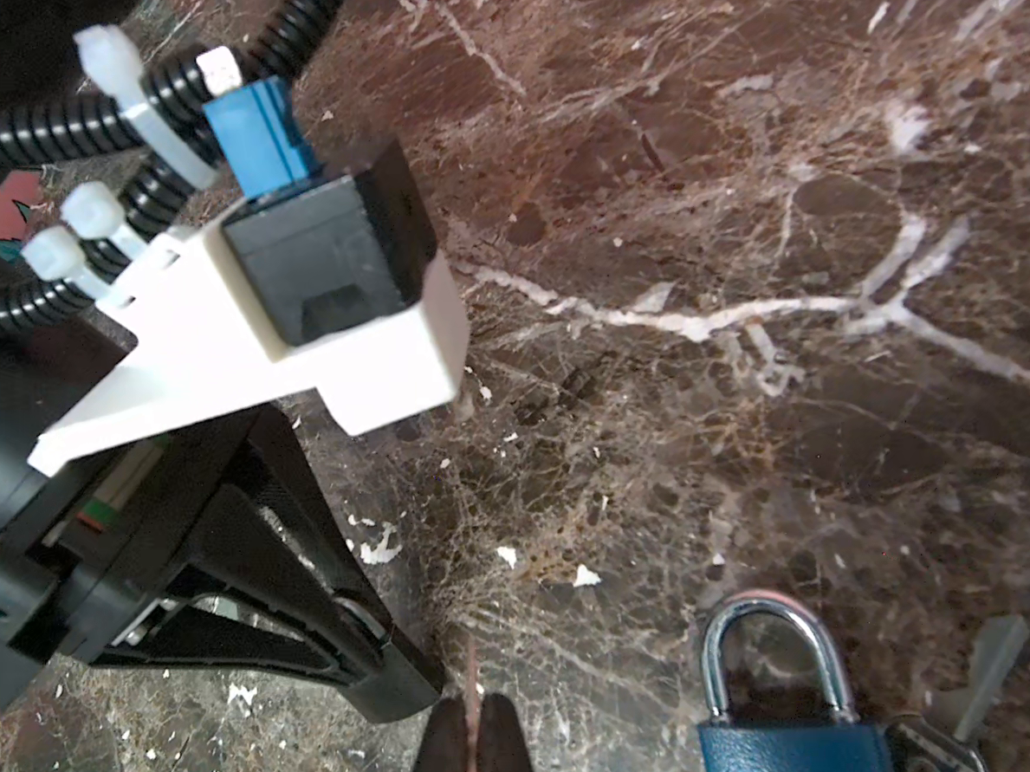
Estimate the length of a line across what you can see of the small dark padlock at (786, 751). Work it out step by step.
Actual size ~ 3.7 cm
Edges: (706, 767), (880, 734)
Size in the image = sqrt((880 - 706)**2 + (767 - 734)**2) = 177 px
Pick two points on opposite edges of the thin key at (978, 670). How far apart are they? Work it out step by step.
Actual size ~ 2.7 cm
Edges: (945, 731), (1008, 615)
Size in the image = sqrt((1008 - 945)**2 + (731 - 615)**2) = 132 px
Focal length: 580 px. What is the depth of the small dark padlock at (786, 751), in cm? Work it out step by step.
Depth = focal length * actual size / size in the image = 580 * 3.7 / 177 = 12.1 cm
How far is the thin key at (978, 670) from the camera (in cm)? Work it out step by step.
Depth = focal length * actual size / size in the image = 580 * 2.7 / 132 = 11.9 cm
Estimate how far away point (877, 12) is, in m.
0.165
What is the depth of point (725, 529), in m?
0.158
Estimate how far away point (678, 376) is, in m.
0.175
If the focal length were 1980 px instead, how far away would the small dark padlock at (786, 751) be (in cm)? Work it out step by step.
Depth = focal length * actual size / size in the image = 1980 * 3.7 / 177 = 41.4 cm
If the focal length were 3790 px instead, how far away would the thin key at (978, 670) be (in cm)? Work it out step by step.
Depth = focal length * actual size / size in the image = 3790 * 2.7 / 132 = 77.5 cm
